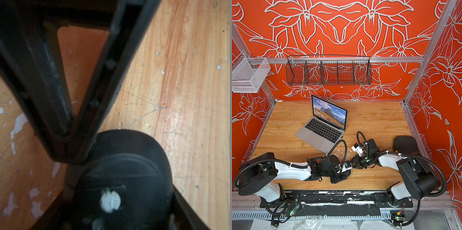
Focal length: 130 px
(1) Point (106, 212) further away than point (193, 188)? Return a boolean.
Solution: false
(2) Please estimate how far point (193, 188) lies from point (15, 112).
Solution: Roughly 15.8 centimetres.
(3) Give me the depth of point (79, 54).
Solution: Maybe 12.7 centimetres.
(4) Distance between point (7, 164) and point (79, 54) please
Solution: About 10.8 centimetres.
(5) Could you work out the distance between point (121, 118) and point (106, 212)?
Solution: 6.5 centimetres
